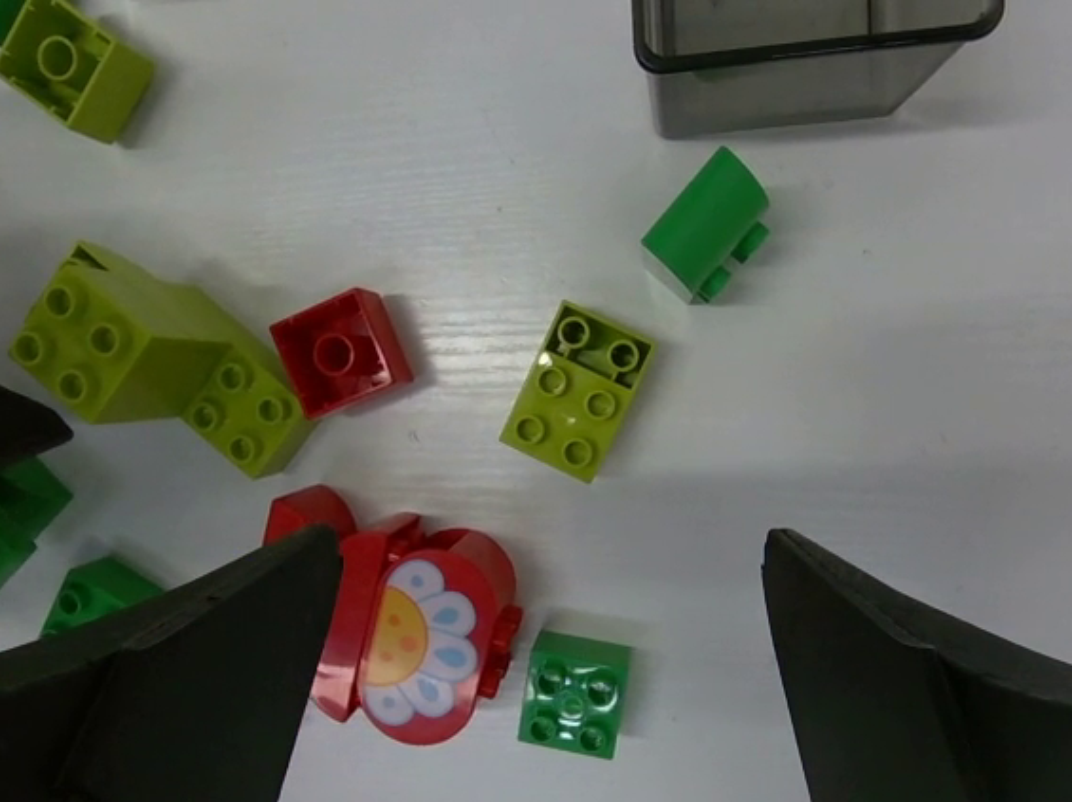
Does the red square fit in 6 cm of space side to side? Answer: yes
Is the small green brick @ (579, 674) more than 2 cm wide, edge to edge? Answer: yes
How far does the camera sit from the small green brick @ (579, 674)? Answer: around 23 cm
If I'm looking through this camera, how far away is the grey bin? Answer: around 17 cm
